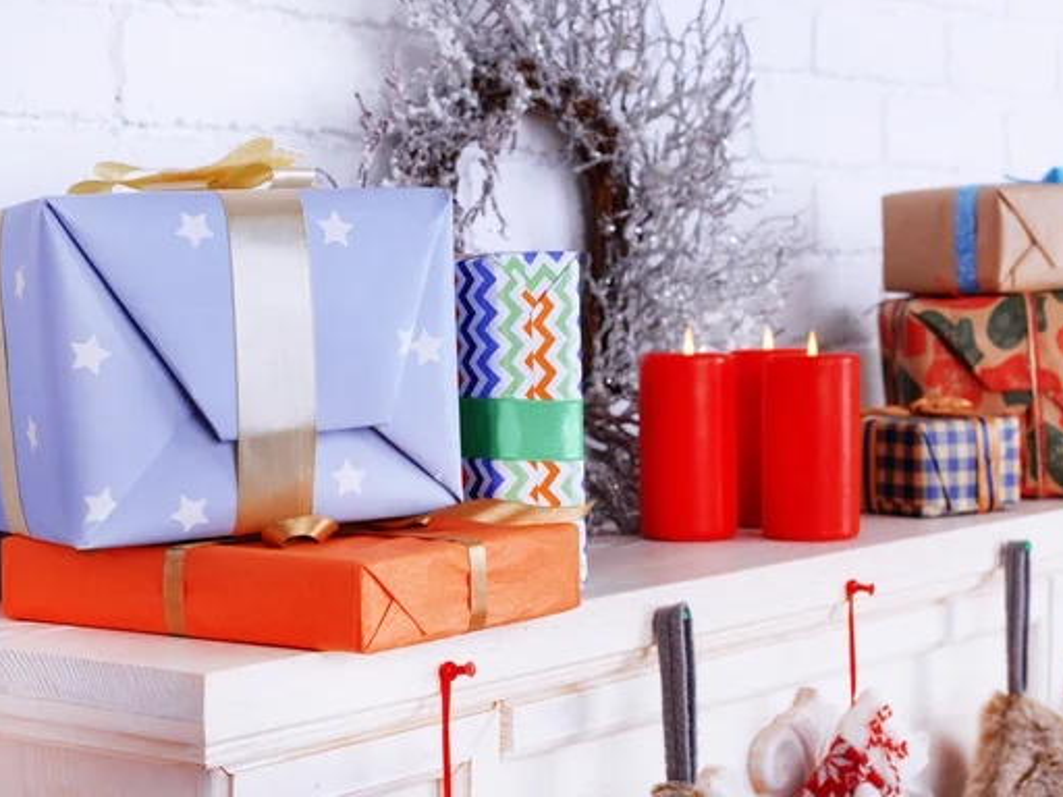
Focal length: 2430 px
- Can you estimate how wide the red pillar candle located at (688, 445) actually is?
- ~7 cm
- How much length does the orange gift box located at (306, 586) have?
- ~30 cm
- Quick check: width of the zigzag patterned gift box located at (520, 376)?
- ~7 cm
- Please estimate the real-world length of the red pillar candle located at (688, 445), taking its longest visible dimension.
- ~14 cm
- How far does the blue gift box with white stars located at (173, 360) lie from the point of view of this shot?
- ~127 cm
